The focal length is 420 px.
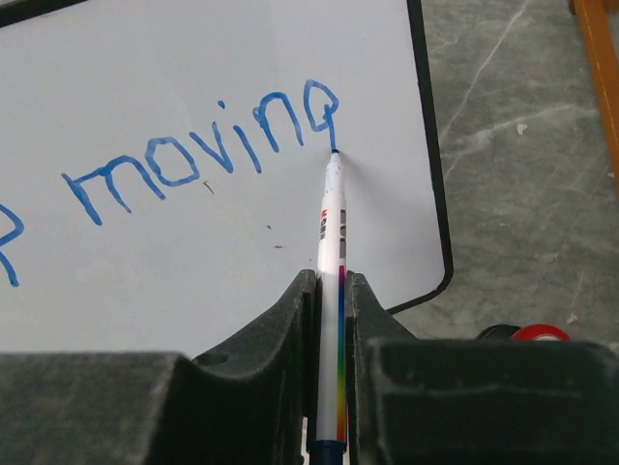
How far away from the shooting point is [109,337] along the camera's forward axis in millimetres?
232

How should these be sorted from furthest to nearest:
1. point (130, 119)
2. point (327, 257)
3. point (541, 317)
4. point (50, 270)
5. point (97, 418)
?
point (541, 317) → point (50, 270) → point (130, 119) → point (327, 257) → point (97, 418)

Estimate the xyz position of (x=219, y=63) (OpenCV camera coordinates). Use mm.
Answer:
(-34, -63, 161)

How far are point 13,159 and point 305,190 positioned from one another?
11.5 centimetres

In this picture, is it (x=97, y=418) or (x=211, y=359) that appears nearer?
(x=97, y=418)

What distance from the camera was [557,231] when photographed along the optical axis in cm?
29.1

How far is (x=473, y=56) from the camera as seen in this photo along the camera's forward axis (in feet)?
1.10

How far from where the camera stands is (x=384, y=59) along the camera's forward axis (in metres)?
0.17

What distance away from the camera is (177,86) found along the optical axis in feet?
0.54

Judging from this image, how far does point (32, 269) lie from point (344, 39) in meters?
0.17

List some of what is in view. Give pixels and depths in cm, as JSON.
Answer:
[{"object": "white marker", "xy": [330, 242], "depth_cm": 14.6}, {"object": "board", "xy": [175, 262], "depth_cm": 21.1}]

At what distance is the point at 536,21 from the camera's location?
33.6 centimetres

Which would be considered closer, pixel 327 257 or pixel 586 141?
pixel 327 257

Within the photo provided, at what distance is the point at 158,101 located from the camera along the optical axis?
6.54 inches

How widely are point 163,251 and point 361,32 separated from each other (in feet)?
0.43

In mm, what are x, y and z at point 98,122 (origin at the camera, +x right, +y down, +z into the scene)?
(-80, -42, 168)

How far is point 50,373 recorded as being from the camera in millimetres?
36

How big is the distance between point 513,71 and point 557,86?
0.123 feet
